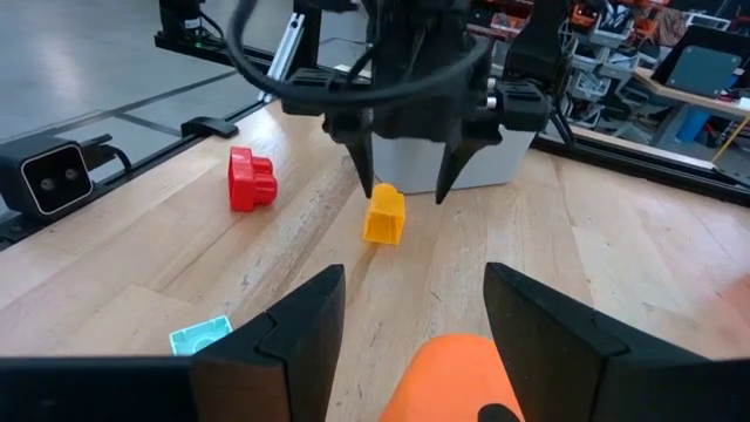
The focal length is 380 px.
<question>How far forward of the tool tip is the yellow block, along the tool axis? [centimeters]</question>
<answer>Roughly 19.3 centimeters</answer>
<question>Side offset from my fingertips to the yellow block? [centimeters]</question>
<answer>0.2 centimeters to the left</answer>
